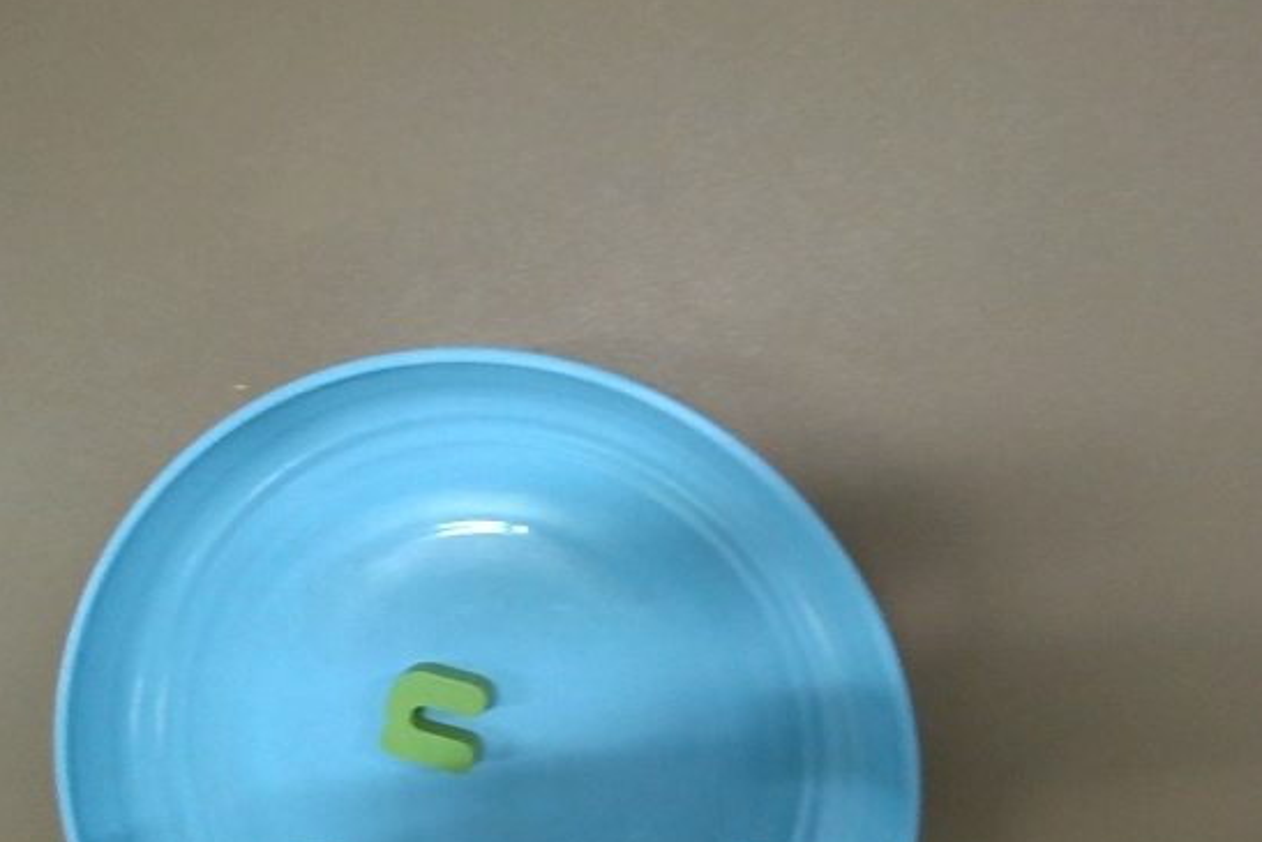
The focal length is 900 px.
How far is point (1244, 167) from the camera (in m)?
0.188
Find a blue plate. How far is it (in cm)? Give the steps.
Location: (651, 587)
Endpoints: (56, 720), (914, 720)
Size in pixels = 914 − 56 = 858 px
Actual size ≈ 19.2 cm
Depth = focal length × actual size / size in pixels = 900 × 19.2 / 858 = 20.1 cm
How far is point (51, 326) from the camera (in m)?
0.217
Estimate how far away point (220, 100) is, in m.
0.206
